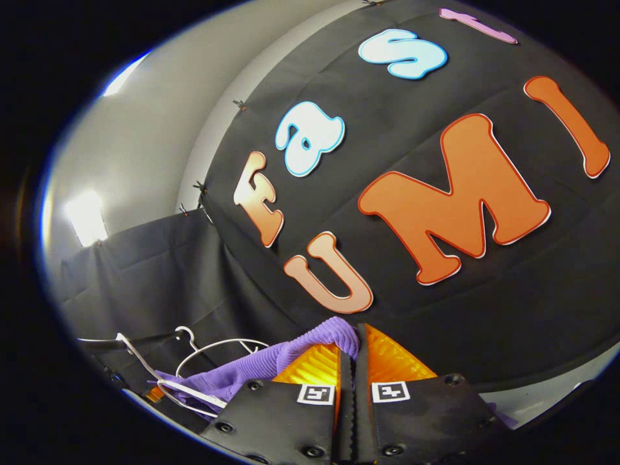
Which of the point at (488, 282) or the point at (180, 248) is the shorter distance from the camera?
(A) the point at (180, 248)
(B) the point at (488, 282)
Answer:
B
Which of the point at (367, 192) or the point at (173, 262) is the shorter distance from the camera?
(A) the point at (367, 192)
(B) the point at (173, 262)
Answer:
A
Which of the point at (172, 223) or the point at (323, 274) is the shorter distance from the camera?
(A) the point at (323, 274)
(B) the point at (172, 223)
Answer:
A
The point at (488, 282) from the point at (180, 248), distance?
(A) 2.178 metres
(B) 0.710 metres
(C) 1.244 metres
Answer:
C
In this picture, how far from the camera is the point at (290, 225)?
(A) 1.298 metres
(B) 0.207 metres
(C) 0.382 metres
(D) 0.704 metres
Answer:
D
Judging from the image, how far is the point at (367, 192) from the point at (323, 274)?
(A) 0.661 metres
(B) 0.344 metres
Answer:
B
